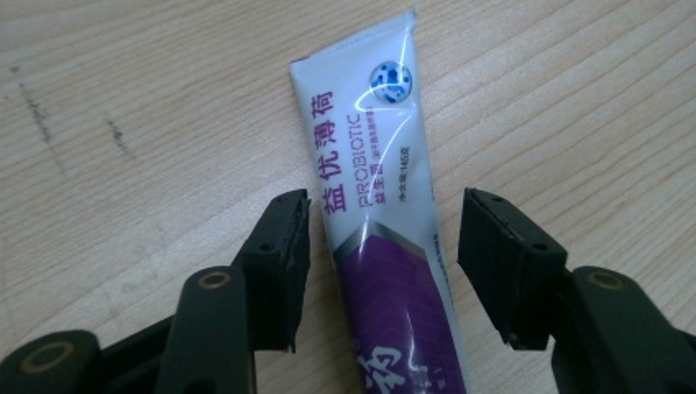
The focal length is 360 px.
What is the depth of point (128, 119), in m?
0.12
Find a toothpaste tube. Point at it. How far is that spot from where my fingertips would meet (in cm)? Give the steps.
Where the fingertips would meet: pixel (378, 220), depth ≈ 11.4 cm
Toothpaste tube: pixel (373, 206), depth ≈ 10.1 cm
Forward = object depth - fingertip depth = 10.1 - 11.4 = -1.3 cm
Right of the fingertips ≈ -0.2 cm
Down from the fingertips ≈ -0.5 cm
Straight-line distance = sqrt(forward^2 + right^2 + down^2) = sqrt((-1.3)^2 + (-0.2)^2 + (-0.5)^2) = 1.4 cm
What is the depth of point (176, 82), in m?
0.13
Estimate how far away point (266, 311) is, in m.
0.07
